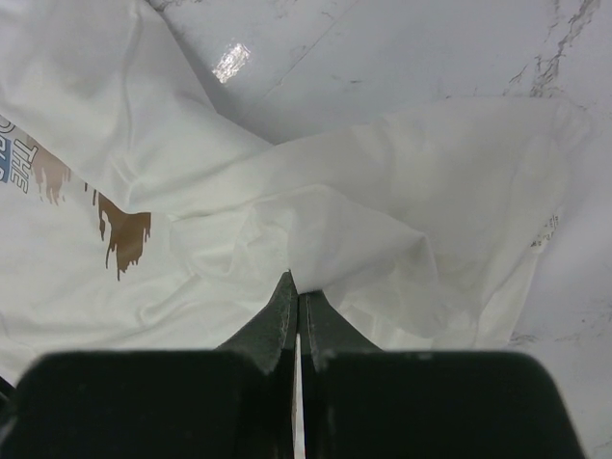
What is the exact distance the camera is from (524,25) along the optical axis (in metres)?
0.187

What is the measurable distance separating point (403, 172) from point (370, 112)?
0.037 metres

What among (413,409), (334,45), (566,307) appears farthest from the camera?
(566,307)

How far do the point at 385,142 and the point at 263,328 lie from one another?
13.8 centimetres

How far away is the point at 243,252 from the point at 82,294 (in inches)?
5.50

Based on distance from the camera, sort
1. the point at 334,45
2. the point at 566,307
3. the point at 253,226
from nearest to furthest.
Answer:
the point at 253,226 → the point at 334,45 → the point at 566,307

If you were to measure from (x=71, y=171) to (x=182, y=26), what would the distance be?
10.9 centimetres

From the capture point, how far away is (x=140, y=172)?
193 millimetres

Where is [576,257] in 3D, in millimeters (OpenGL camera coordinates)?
(156, -16, -215)

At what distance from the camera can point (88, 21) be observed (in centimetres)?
18.7

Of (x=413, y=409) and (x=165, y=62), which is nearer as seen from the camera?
(x=413, y=409)

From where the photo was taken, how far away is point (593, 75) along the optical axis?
0.190 m

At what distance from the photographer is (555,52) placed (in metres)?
0.189

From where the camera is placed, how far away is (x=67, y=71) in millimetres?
187

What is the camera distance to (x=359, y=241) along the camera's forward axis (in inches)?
6.13

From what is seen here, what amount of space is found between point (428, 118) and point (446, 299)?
0.099m

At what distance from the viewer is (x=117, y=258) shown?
236mm

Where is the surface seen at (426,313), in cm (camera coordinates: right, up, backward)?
(6.4, -4.5, -19.9)

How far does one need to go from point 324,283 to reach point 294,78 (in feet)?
0.396

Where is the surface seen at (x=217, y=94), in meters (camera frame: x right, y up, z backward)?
(-0.049, 0.075, -0.208)

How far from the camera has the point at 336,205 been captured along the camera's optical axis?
16.1cm
